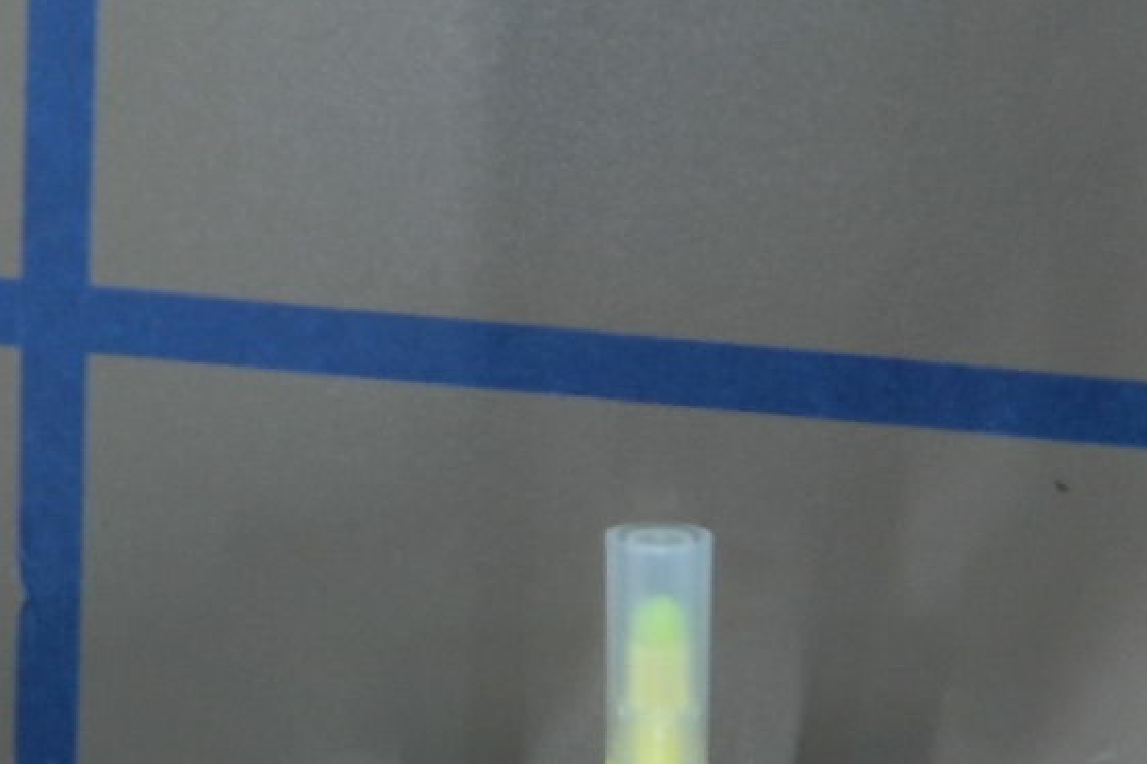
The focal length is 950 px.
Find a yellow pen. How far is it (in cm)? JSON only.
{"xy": [662, 563], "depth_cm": 13.9}
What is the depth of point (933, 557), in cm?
14.8
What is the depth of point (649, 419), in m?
0.145
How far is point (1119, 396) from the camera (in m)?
0.144
